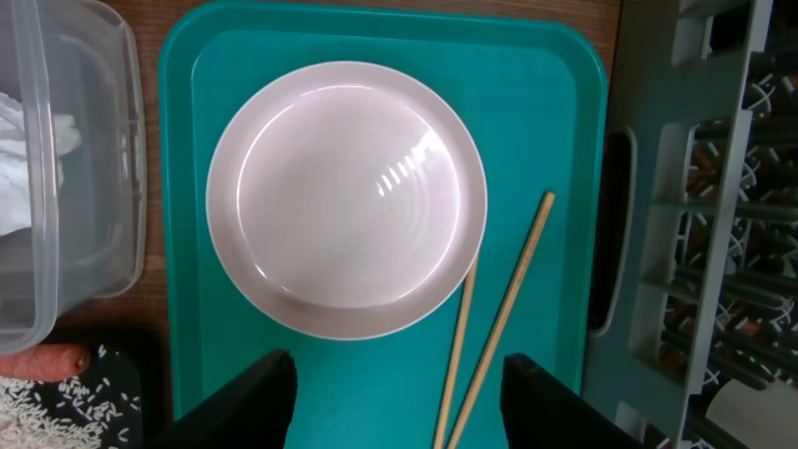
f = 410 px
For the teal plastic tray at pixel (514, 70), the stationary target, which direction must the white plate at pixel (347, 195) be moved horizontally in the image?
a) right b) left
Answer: a
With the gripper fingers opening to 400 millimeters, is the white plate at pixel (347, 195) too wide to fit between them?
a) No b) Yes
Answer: a
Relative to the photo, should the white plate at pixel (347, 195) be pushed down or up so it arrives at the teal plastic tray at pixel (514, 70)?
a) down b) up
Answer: b
